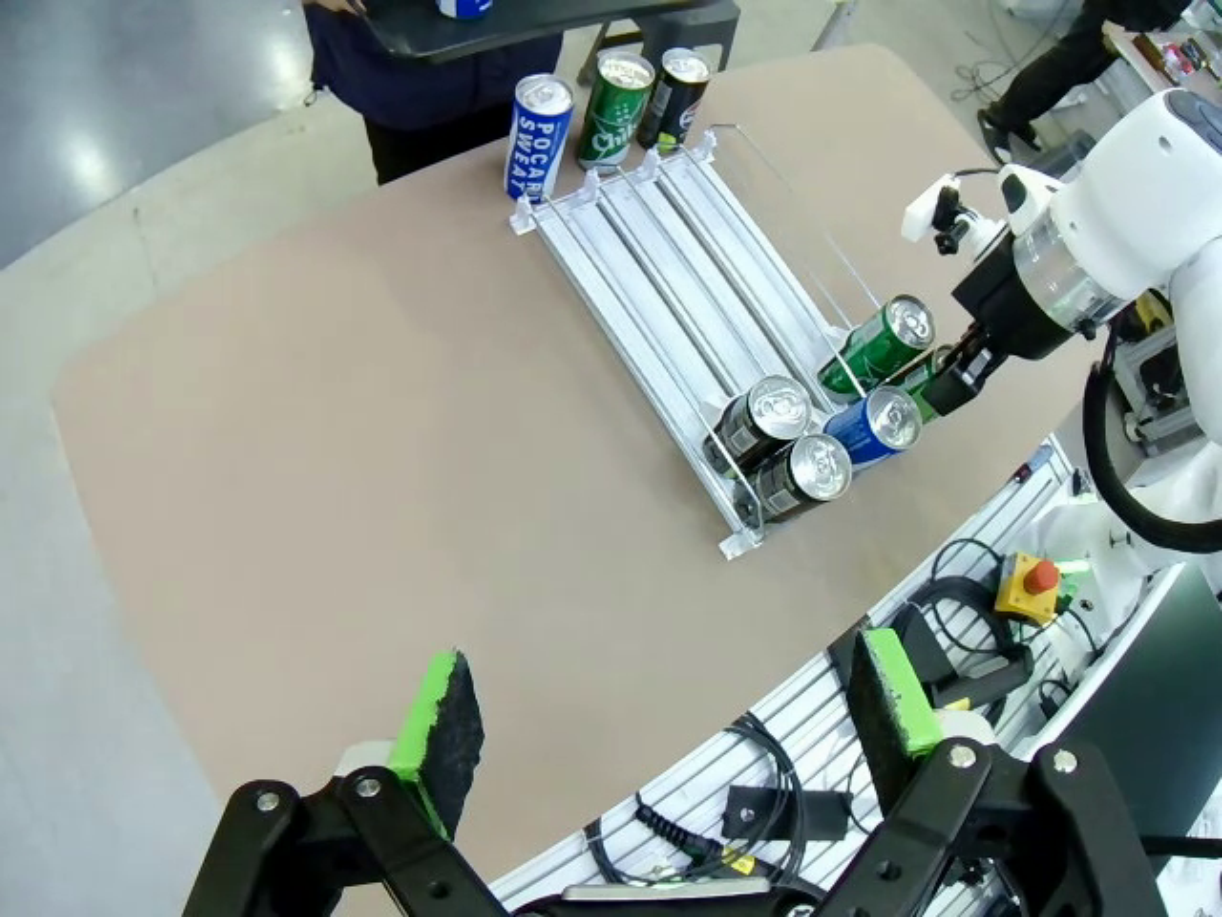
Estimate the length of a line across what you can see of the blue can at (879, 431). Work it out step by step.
True size ≈ 4.7 cm
Opposite edges: (860, 401), (893, 453)
Size in pixels = √((893 - 860)² + (453 - 401)²) = 62 px
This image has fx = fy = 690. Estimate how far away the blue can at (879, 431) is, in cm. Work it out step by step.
Distance = focal length · true size / size in pixels = 690 · 4.7 / 62 = 52.3 cm
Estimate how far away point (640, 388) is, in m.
0.620
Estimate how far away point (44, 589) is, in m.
1.144
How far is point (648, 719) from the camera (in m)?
0.546
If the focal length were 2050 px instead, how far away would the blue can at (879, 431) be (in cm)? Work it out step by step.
Distance = focal length · true size / size in pixels = 2050 · 4.7 / 62 = 155.4 cm
